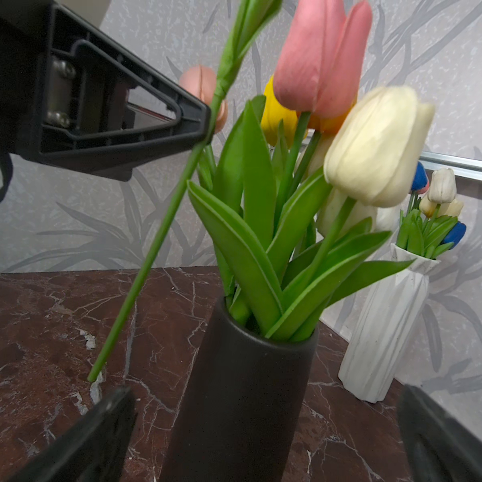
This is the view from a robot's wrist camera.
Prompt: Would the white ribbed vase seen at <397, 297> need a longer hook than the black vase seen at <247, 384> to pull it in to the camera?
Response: yes

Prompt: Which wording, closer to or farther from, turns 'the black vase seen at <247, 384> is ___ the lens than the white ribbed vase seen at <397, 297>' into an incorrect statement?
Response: farther from

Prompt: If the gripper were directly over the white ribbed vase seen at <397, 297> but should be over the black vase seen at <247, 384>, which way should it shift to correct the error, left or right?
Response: left

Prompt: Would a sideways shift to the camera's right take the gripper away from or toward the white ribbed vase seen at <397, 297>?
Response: toward

